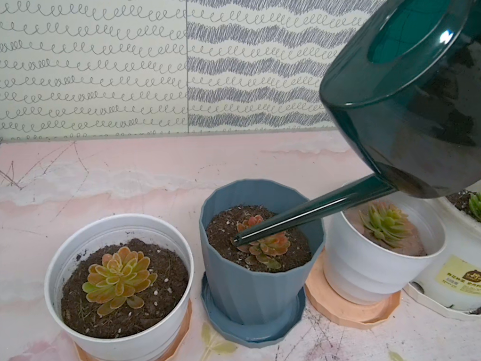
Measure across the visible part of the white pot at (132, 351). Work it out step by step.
Physical size ≈ 13.3 cm
Edges: (85, 350), (158, 218)
Apparent size = sqrt((158 - 85)^2 + (350 - 218)^2) = 151 px
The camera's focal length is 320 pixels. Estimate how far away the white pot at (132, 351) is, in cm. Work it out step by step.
Depth = focal length * physical size / apparent size = 320 * 13.3 / 151 = 28.2 cm
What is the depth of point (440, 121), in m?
0.215
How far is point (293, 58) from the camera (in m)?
0.652
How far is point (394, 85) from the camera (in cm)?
20.7
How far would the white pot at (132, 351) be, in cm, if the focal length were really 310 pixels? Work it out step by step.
Depth = focal length * physical size / apparent size = 310 * 13.3 / 151 = 27.3 cm
